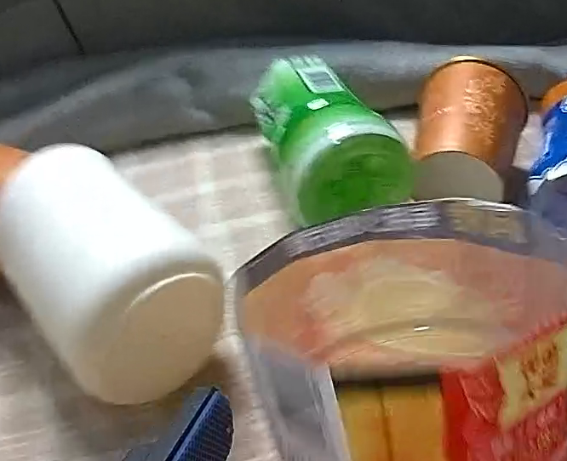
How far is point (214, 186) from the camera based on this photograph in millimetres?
306

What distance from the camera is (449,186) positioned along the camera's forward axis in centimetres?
26.0

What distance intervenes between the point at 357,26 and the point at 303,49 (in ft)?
0.191

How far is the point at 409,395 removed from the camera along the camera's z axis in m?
0.076

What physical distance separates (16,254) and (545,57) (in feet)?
1.288

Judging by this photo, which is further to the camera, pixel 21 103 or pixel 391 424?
pixel 21 103

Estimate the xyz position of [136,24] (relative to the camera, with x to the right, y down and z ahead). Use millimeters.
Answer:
(-108, -141, 338)

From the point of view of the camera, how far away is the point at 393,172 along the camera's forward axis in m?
0.244

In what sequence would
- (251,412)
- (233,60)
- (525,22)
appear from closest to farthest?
1. (251,412)
2. (233,60)
3. (525,22)

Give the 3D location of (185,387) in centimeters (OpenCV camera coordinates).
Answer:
(-4.1, 6.2, 20.2)

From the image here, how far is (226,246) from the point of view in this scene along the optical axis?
26.7 cm

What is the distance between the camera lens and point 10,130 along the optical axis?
1.025 ft

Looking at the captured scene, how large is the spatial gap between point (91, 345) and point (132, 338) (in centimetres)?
1.4

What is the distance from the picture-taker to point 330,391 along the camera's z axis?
0.080m

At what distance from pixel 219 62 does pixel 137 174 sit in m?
0.092

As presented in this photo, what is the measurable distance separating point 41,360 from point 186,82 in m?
0.199

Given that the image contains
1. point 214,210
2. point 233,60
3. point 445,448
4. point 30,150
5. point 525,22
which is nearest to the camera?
point 445,448

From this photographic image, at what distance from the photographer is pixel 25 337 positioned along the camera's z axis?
0.223m

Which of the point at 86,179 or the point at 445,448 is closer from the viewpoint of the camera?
the point at 445,448

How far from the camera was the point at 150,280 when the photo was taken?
16.4 centimetres

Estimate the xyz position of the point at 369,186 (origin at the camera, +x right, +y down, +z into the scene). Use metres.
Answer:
(0.040, -0.021, 0.245)

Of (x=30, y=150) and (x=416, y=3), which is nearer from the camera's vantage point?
(x=30, y=150)

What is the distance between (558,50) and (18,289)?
42.8 cm
